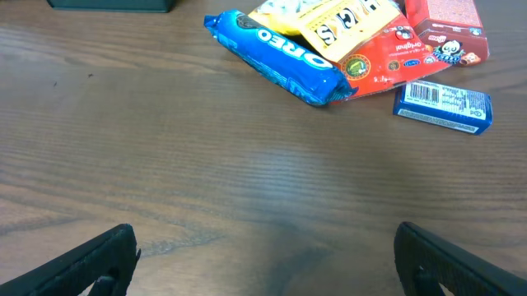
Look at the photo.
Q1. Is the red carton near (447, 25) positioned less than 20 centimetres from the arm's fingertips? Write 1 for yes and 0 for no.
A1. 0

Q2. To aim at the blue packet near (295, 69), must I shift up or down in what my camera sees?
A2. up

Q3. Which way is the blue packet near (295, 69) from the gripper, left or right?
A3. right

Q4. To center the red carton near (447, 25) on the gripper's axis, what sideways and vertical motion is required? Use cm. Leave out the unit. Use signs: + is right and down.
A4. [19.7, -7.2]

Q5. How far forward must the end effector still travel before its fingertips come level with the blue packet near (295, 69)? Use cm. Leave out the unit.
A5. 19.1

